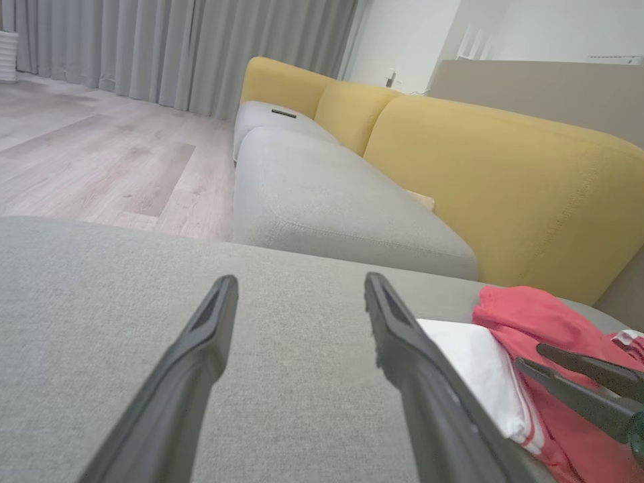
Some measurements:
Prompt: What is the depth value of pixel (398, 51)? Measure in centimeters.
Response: 223 cm.

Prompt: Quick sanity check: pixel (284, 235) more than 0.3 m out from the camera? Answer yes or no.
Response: Yes.

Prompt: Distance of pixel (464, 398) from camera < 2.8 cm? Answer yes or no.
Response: No.

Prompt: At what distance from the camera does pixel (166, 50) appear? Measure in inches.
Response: 120 in.

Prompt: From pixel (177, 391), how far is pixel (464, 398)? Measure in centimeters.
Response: 6 cm.

